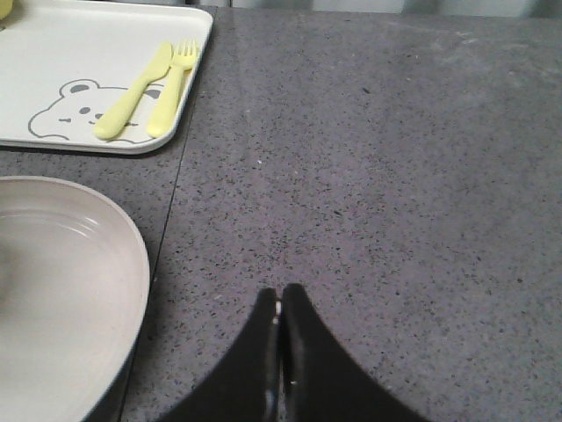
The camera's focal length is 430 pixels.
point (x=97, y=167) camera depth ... 13.5 in
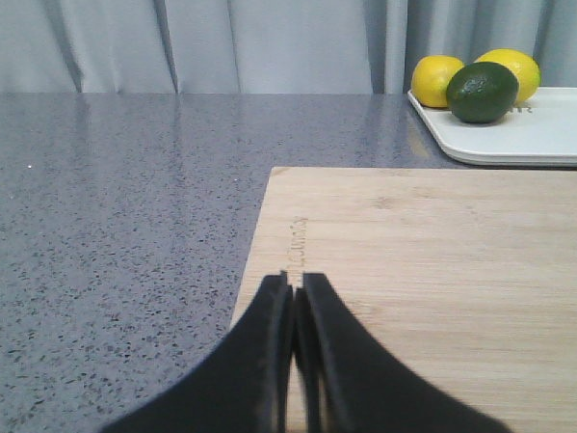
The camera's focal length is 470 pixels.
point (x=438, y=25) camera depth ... 25.2 in
